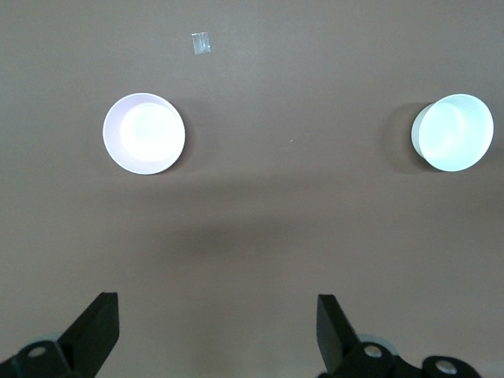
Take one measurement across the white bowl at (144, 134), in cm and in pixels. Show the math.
Real size ~ 12.2 cm
Edge pixels: (114, 104), (172, 162)
Size in pixels = sqrt((172 - 114)**2 + (162 - 104)**2) = 82 px
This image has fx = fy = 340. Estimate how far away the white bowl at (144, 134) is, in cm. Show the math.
Depth = focal length * real size / size in pixels = 340 * 12.2 / 82 = 50.6 cm
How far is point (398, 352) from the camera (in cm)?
63.4
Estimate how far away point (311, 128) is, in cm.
54.8
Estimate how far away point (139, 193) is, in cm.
55.8
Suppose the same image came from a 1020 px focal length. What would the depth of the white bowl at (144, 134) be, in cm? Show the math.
Depth = focal length * real size / size in pixels = 1020 * 12.2 / 82 = 151.8 cm
